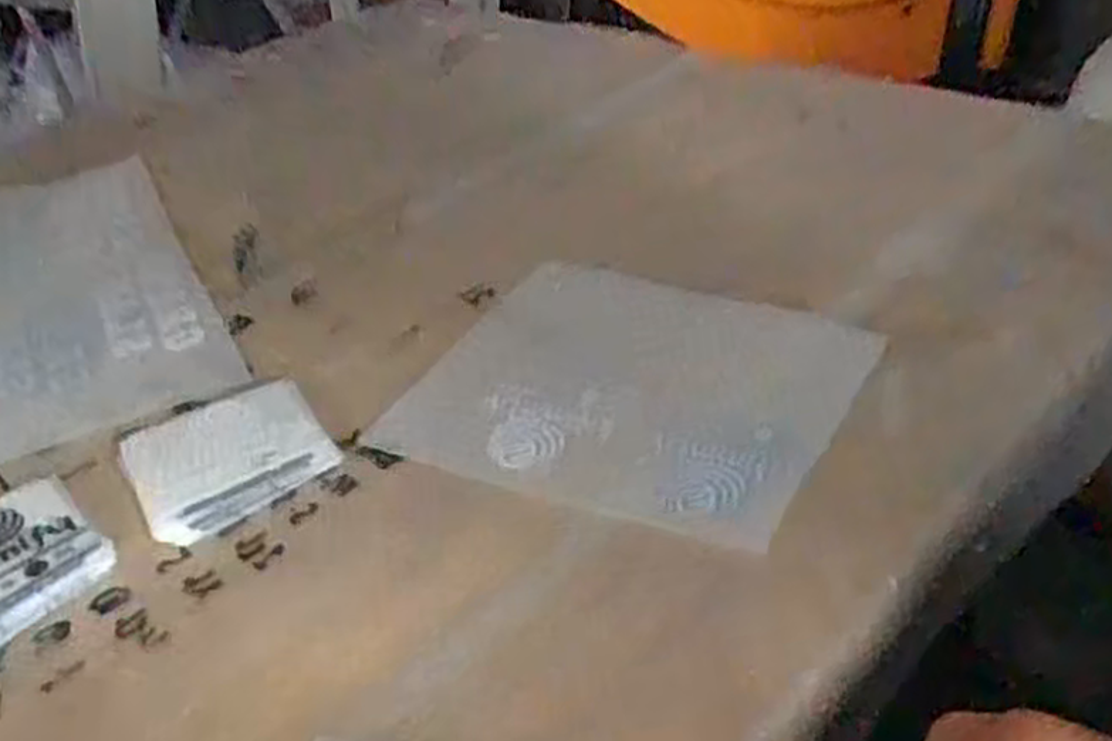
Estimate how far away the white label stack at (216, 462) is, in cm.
34.6
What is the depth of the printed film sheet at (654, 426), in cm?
35.6
